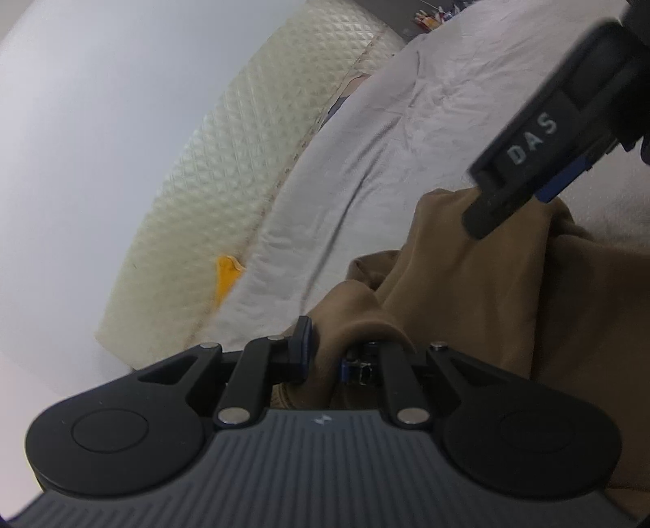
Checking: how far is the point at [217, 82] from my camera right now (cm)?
109.0
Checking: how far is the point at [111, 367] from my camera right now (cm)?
115.3
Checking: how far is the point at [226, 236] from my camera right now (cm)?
111.2
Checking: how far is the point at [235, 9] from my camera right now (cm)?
104.3
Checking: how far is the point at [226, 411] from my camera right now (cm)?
6.2
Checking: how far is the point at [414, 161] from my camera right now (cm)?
60.0
